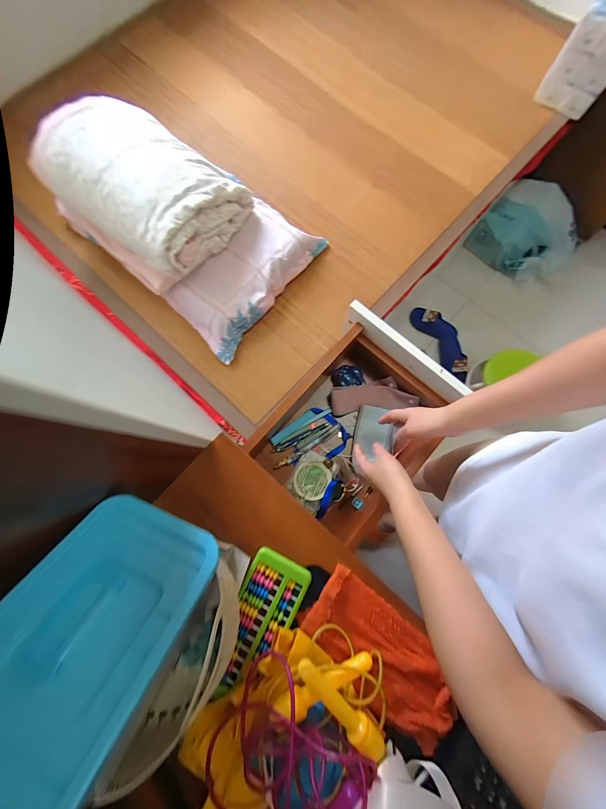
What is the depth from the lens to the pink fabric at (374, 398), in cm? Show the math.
Opposite edges: (330, 407), (417, 396)
Real span across the view ≈ 19.8 cm
Apparent span = √((417 - 330)² + (407 - 396)²) = 88 px
Focal length ≈ 300 px
Distance = focal length × real span / apparent span = 300 × 19.8 / 88 = 67.5 cm
